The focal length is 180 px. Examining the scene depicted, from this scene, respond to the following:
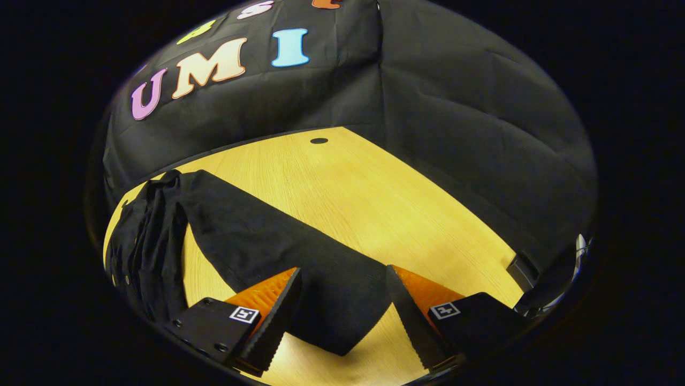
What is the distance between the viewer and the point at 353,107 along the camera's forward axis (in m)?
0.723

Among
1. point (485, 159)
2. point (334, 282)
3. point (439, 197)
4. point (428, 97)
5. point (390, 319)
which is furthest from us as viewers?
point (428, 97)

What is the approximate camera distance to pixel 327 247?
18.6cm

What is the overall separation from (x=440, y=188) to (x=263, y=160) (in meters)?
0.392

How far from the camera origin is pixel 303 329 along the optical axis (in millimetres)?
114

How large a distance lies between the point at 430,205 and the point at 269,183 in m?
0.279

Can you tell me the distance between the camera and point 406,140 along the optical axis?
73.8 centimetres

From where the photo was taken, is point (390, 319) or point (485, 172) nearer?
point (390, 319)

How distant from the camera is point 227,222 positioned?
215 mm

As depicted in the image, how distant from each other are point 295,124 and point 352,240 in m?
0.725

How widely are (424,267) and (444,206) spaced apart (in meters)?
0.132

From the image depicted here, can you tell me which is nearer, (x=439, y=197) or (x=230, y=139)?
(x=439, y=197)

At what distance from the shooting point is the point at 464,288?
139mm

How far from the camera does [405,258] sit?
7.09 inches

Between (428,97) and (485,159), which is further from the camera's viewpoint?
(428,97)

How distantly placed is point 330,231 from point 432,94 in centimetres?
71.8

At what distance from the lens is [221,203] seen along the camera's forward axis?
0.810 ft

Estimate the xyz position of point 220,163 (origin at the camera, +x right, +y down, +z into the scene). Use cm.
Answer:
(-33.4, -15.1, 40.6)

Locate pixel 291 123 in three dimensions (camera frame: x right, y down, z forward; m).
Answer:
(-0.210, -0.444, 0.691)

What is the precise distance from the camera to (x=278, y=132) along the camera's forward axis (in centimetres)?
69.9

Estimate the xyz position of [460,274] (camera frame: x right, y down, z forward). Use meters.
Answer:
(0.141, 0.085, 0.154)

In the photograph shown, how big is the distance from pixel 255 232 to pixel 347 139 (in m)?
0.396

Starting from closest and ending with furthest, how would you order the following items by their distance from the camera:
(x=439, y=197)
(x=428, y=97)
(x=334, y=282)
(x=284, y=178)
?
(x=334, y=282), (x=439, y=197), (x=284, y=178), (x=428, y=97)
